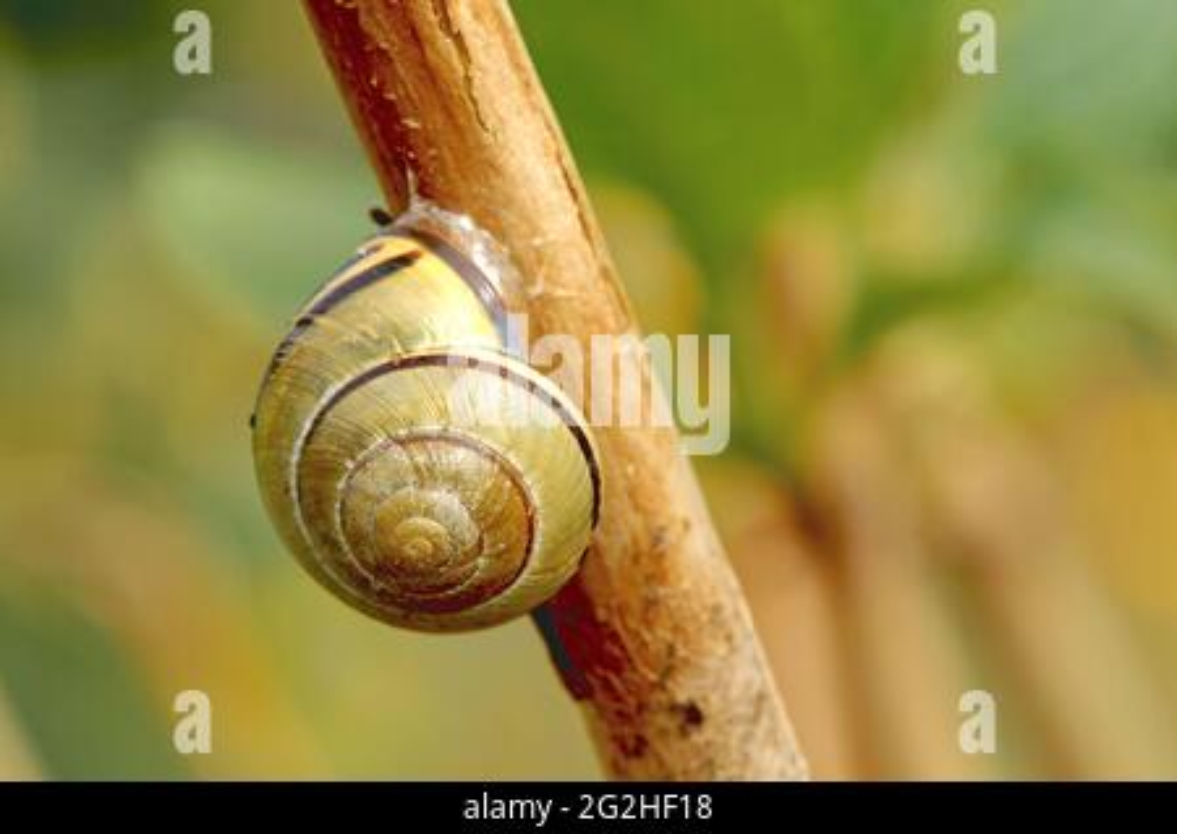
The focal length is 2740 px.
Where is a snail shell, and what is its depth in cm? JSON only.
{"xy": [422, 445], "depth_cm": 14.2}
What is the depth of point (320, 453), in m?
0.143
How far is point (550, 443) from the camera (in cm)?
13.8
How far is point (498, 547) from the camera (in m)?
0.142
